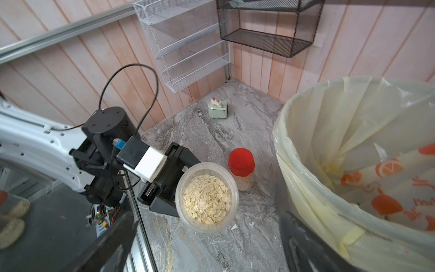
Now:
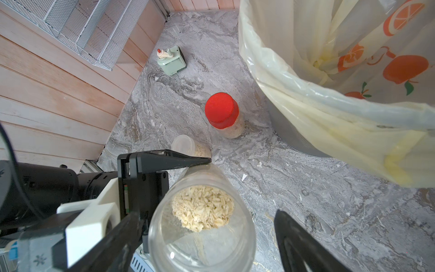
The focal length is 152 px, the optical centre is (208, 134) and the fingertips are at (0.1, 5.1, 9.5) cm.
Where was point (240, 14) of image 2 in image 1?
[281, 113]
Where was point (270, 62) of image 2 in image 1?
[288, 146]
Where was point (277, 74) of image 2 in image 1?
[289, 153]
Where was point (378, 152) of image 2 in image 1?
[336, 233]
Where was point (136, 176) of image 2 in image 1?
[176, 158]
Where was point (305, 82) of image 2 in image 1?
[304, 167]
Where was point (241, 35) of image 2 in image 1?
[277, 123]
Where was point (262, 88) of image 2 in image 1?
[278, 160]
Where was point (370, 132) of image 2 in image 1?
[333, 216]
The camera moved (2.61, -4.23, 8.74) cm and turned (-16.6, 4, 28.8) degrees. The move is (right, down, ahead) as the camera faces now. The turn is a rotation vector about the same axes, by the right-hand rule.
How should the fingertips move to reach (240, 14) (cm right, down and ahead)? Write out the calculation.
In image 1: (281, 113)
Lens distortion: small, but non-square pixels can throw off triangulation
Estimated depth ≈ 15.6 cm
Right of the camera ≈ 3.3 cm
Down from the camera ≈ -11.5 cm
Offset = (right, down, depth) - fingertips = (3.3, -11.5, 15.6) - (0.1, 5.1, 9.5) = (3.2, -16.6, 6.1) cm
Between the fingers? no
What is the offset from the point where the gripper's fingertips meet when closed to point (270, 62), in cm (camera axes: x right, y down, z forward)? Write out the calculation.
In image 1: (288, 146)
Lens distortion: small
Without the rotation = (288, 146) rotated by (16.6, -4, -28.8) degrees = (264, 65)
Shift in x = 264 - 270 = -6 px, too small to triangulate
Estimated depth ≈ 12.9 cm
Right of the camera ≈ 5.3 cm
Down from the camera ≈ -5.7 cm
Offset = (right, down, depth) - fingertips = (5.3, -5.7, 12.9) - (0.1, 5.1, 9.5) = (5.2, -10.8, 3.4) cm
Between the fingers? no
